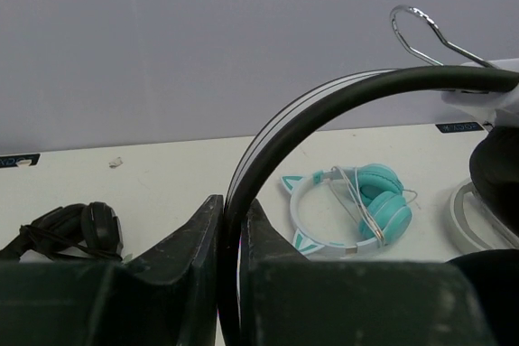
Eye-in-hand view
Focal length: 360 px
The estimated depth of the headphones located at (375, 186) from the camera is 593 mm.
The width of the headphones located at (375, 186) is 180 mm.
